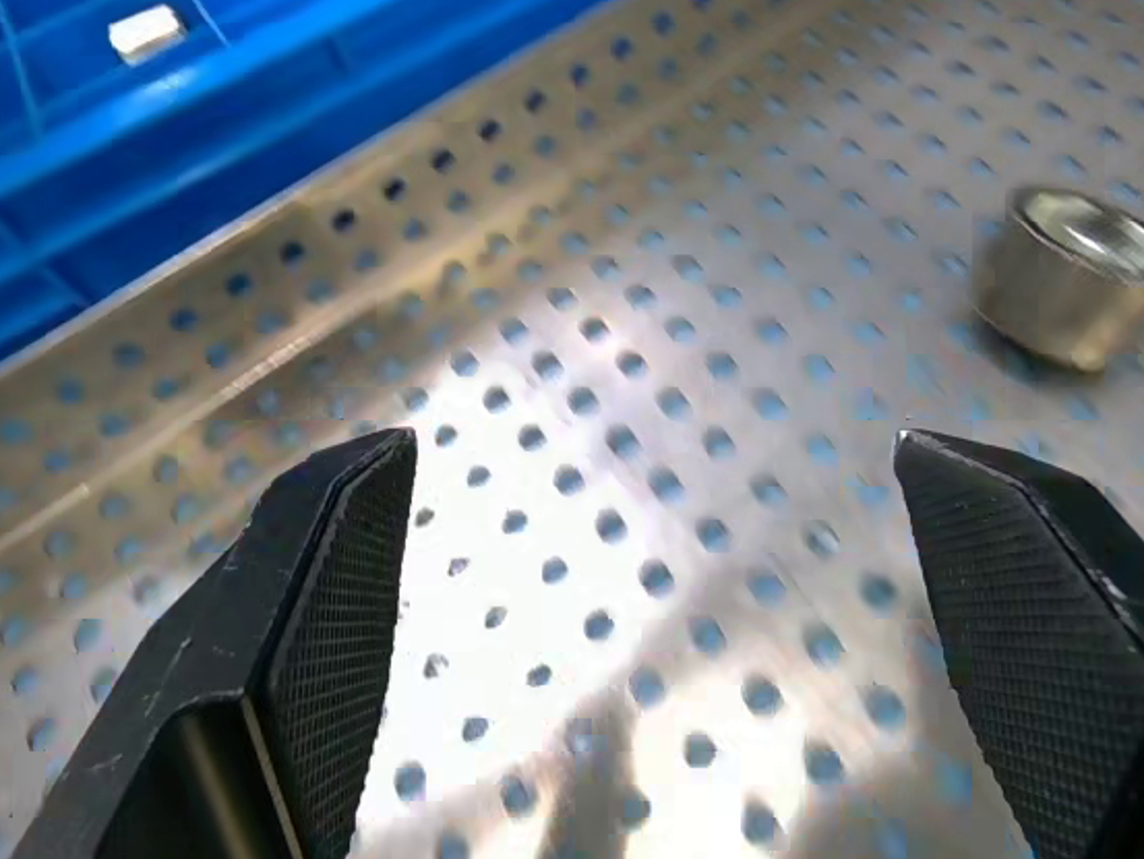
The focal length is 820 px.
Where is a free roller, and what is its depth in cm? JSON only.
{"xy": [1076, 274], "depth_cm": 14.8}
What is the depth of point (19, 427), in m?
0.19
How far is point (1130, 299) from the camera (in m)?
0.15
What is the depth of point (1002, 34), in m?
0.21
